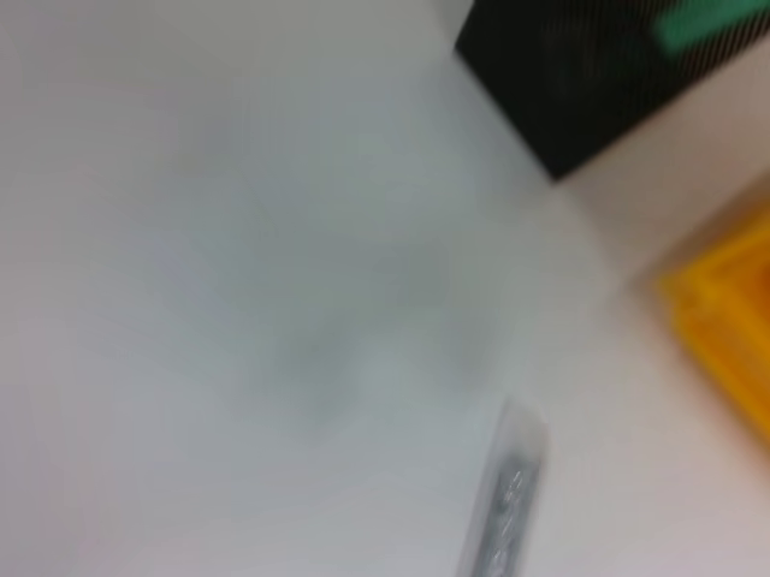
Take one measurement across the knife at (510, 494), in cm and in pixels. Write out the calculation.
Physical size ≈ 2.1 cm
Opposite edges: (480, 486), (533, 501)
Apparent size = sqrt((533 - 480)^2 + (501 - 486)^2) = 55 px
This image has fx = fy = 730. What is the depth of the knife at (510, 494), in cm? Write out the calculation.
Depth = focal length * physical size / apparent size = 730 * 2.1 / 55 = 27.9 cm
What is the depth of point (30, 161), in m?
0.271
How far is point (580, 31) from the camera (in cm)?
21.4
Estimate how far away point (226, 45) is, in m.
0.285
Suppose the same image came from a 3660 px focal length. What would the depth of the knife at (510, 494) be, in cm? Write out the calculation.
Depth = focal length * physical size / apparent size = 3660 * 2.1 / 55 = 139.7 cm
